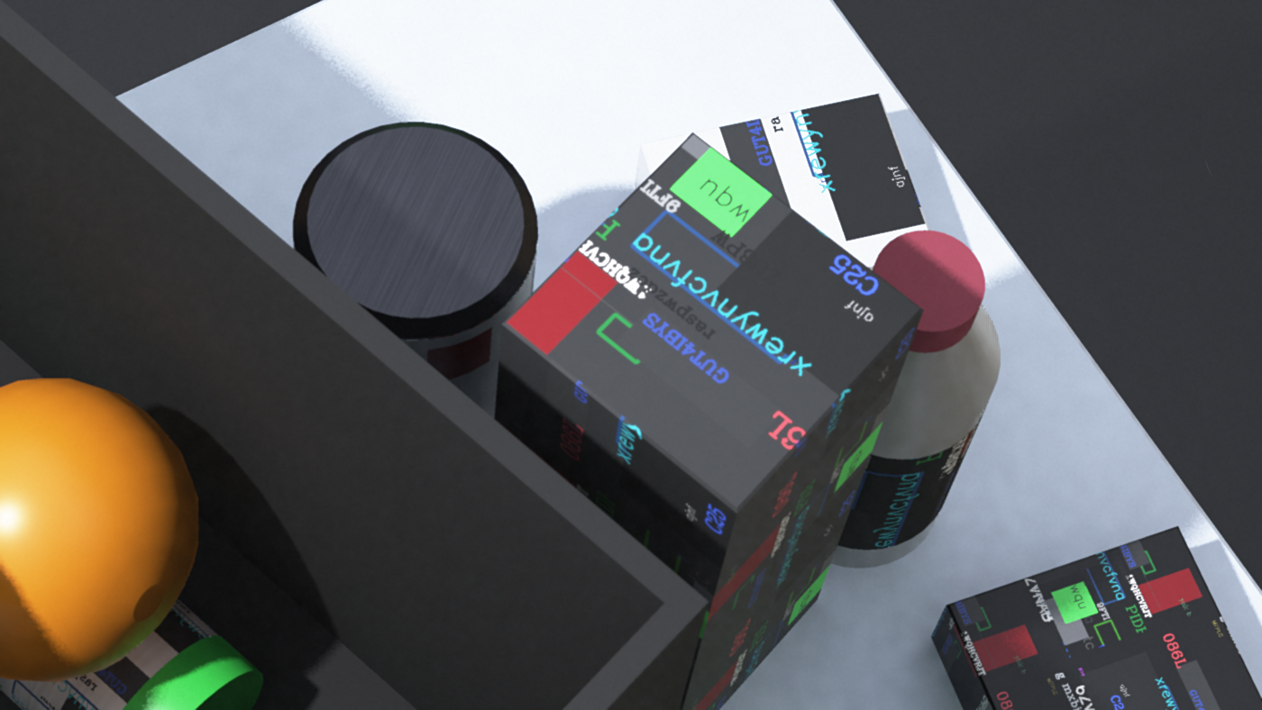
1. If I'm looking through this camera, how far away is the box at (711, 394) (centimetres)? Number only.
69.7
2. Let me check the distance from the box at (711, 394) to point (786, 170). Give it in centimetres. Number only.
23.3
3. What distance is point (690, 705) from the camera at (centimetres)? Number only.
81.9
